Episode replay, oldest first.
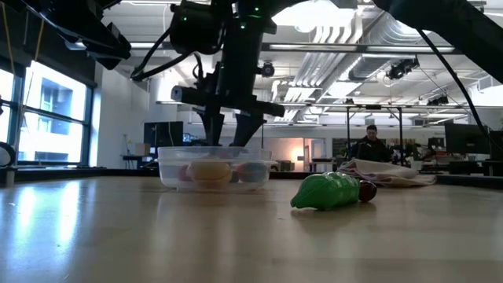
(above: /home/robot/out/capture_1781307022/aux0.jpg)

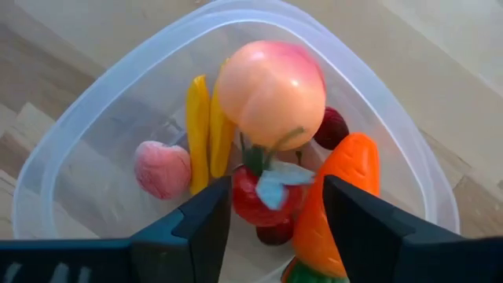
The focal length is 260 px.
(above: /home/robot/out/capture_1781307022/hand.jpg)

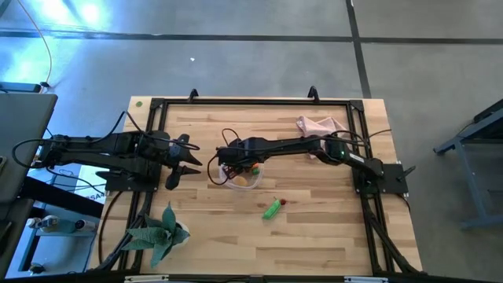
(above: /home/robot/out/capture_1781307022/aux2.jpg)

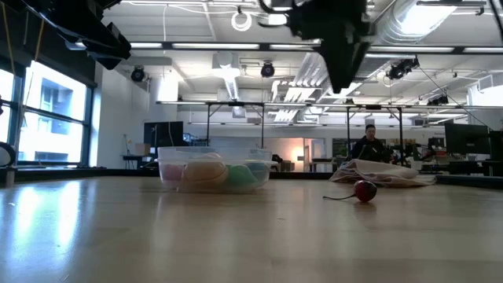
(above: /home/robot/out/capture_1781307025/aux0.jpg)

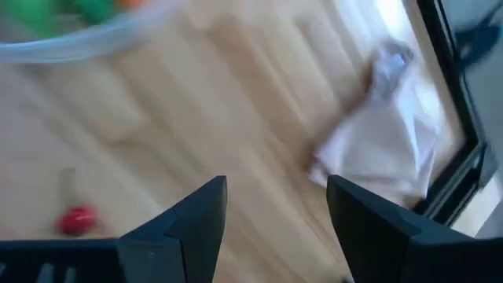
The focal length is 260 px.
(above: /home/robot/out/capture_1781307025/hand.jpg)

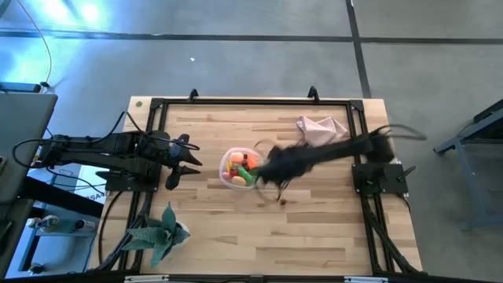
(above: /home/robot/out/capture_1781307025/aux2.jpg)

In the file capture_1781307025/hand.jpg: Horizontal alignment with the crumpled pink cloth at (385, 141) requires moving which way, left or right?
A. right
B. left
A
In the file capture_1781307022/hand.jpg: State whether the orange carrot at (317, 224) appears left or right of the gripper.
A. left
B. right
B
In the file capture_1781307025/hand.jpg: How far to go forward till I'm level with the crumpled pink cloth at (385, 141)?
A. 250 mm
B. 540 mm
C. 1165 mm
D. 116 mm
A
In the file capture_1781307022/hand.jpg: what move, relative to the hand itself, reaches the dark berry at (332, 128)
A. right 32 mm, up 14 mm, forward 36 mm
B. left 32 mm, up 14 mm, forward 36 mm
A
